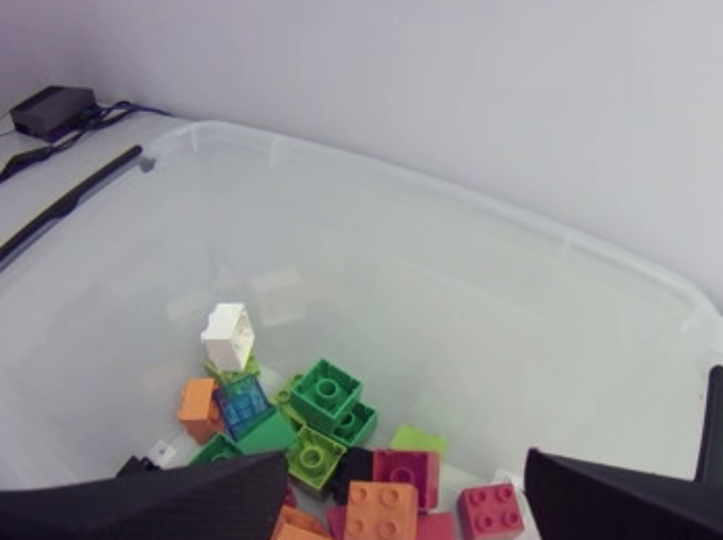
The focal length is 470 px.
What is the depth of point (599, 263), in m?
0.166
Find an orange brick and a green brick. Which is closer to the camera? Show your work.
Orange brick: at (382, 501), depth ≈ 21.7 cm
Green brick: at (313, 456), depth ≈ 27.4 cm
Comparison: 21.7 < 27.4
Closer: orange brick
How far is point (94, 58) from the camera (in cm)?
62.8
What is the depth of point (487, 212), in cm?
17.7
